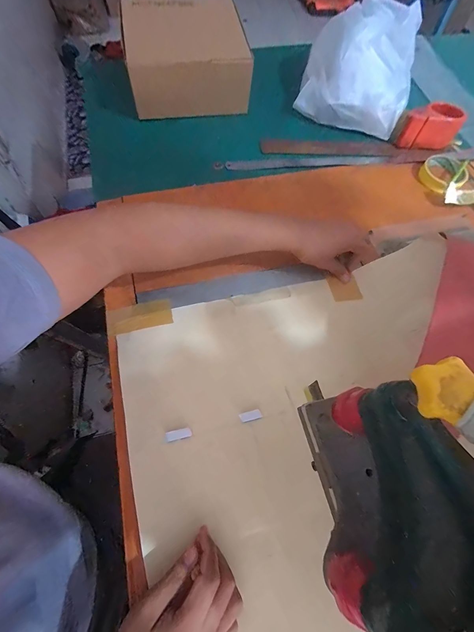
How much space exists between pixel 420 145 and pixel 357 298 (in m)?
0.486

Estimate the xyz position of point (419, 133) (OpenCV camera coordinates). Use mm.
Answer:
(405, -403, 653)

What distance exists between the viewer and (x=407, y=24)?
2.076 ft

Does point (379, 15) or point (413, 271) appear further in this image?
point (379, 15)

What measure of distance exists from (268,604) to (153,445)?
22.0 centimetres

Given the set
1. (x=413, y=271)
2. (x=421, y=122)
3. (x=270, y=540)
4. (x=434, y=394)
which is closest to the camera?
(x=434, y=394)

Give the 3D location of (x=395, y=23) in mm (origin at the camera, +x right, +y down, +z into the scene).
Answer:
(339, -623, 640)

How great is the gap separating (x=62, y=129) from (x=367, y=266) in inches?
80.76

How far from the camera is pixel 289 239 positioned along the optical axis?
41.0 cm

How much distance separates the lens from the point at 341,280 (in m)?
0.488

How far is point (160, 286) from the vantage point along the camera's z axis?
0.465m

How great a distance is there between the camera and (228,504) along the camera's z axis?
1.096ft

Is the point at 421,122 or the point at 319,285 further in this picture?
the point at 421,122

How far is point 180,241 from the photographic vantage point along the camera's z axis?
346 mm

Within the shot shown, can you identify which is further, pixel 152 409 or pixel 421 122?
pixel 421 122

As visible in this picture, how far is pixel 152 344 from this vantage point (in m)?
0.406

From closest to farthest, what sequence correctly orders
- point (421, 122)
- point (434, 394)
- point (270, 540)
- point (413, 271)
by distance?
point (434, 394), point (270, 540), point (413, 271), point (421, 122)

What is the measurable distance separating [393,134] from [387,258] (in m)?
0.393

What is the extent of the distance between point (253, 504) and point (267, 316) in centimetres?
26.3

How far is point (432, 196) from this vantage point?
2.023ft

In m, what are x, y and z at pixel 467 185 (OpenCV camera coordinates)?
(0.499, -0.281, 0.635)

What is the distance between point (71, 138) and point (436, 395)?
232.0 cm

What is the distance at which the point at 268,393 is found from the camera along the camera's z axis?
39.0 centimetres
